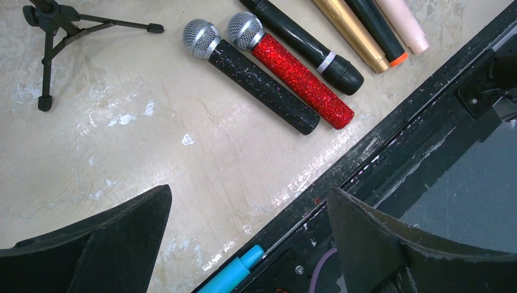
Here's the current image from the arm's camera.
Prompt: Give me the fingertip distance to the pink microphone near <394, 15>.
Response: 44.3 cm.

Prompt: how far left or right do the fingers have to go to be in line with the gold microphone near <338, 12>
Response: Right 12.8 cm.

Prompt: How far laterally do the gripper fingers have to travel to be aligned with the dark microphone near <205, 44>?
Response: Left 6.9 cm.

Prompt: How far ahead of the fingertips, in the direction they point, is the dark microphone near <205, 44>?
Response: 26.1 cm.

